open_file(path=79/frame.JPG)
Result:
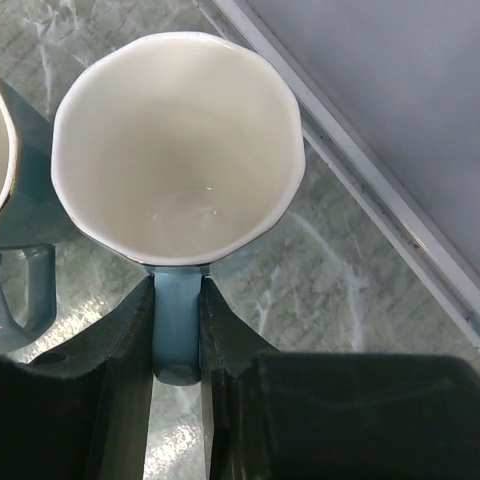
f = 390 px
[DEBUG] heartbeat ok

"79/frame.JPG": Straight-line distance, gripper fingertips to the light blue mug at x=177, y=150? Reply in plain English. Around 52 mm, I'd say.
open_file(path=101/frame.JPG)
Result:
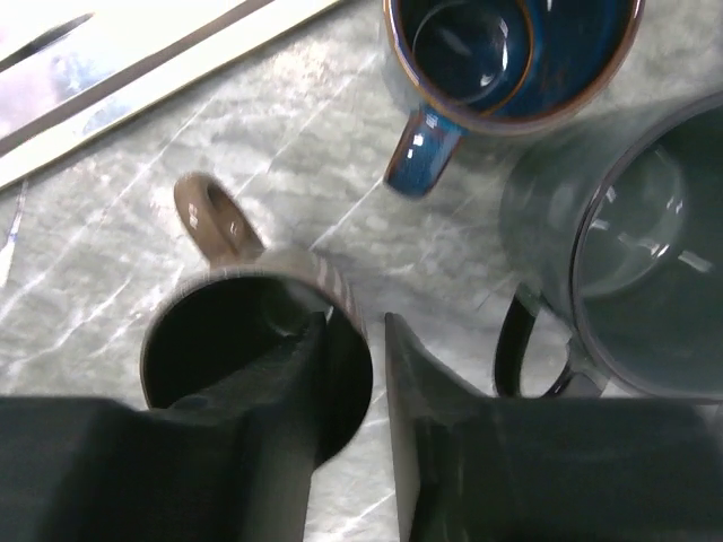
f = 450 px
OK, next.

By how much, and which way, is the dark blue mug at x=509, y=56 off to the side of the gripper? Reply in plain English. Close to 60 mm to the right.
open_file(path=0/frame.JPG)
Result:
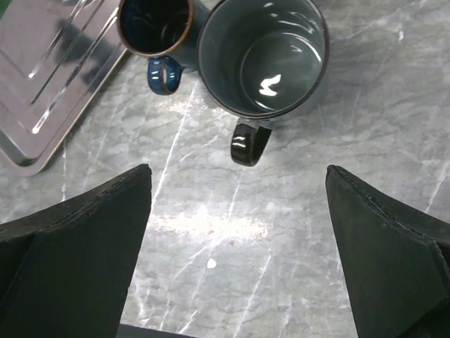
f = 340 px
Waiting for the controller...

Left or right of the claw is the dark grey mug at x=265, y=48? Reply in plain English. My answer: right.
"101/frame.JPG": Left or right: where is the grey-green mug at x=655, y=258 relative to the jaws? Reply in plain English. The grey-green mug at x=655, y=258? right.
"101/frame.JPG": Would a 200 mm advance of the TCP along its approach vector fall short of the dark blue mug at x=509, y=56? No
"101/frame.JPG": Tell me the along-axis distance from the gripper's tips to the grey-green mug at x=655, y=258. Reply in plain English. It's 51 mm.
